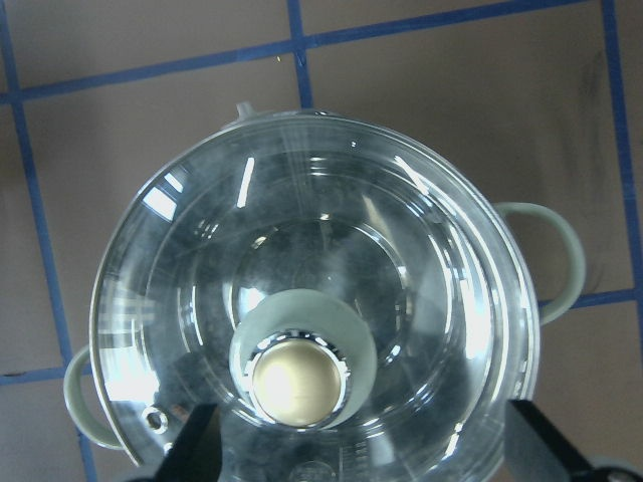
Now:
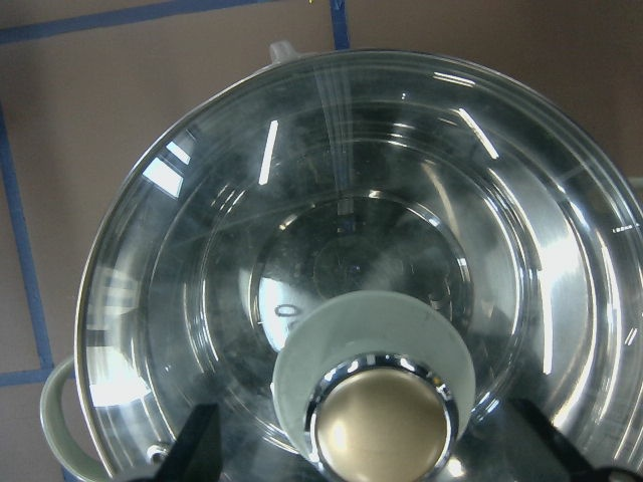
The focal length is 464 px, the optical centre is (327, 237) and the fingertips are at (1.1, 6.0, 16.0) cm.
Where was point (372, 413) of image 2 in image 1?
[292, 370]
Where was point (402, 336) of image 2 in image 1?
[319, 320]
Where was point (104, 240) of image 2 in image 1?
[112, 256]
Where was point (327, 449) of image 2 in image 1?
[258, 391]
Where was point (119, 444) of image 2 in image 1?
[122, 410]
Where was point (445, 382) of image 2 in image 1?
[346, 355]
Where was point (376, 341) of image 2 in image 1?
[300, 322]
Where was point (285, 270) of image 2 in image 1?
[259, 278]
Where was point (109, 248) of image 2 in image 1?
[114, 263]
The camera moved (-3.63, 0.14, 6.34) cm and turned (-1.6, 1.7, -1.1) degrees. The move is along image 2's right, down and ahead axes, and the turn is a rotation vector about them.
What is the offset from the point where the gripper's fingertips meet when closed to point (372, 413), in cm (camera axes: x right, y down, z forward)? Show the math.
In image 1: (292, 370)
Lens distortion: small
With the camera's turn undone = (292, 370) rotated by (1.6, -1.7, 1.1) degrees = (276, 356)
Disparity in x = 276 - 372 = -96 px
Pixels from centre = 276 - 327 = -51 px
Depth = (focal length * move right - pixels from centre * move ahead) / disparity = (464 * (-3.63) - (-51) * 6.34) / (-96) = (-1684.32 - (-323.34)) / (-96) = -1360.98 / (-96) = 14.2 cm
Right of the camera = (x - centre x) * depth / focal length = (372 - 327) * 14.2 / 464 = 1.4 cm
Down from the camera = (y - centre y) * depth / focal length = (413 - 237) * 14.2 / 464 = 5.4 cm
From the fingertips = (right, down, depth) - fingertips = (1.4, 5.4, 14.2) - (1.1, 6.0, 16.0) = (0.3, -0.6, -1.8) cm
If I closed now, would that point be between the fingertips? yes
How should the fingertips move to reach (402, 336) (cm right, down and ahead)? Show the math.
In image 1: (319, 320)
Lens distortion: small
With the camera's turn undone = (319, 320) rotated by (1.6, -1.7, 1.1) degrees = (304, 306)
Disparity in x = 304 - 402 = -98 px
Pixels from centre = 304 - 327 = -23 px
Depth = (focal length * move right - pixels from centre * move ahead) / disparity = (464 * (-3.63) - (-23) * 6.34) / (-98) = (-1684.32 - (-145.82)) / (-98) = -1538.5 / (-98) = 15.7 cm
Right of the camera = (x - centre x) * depth / focal length = (402 - 327) * 15.7 / 464 = 2.5 cm
Down from the camera = (y - centre y) * depth / focal length = (336 - 237) * 15.7 / 464 = 3.3 cm
From the fingertips = (right, down, depth) - fingertips = (2.5, 3.3, 15.7) - (1.1, 6.0, 16.0) = (1.4, -2.7, -0.3) cm
If I closed now, would that point be between the fingertips? no
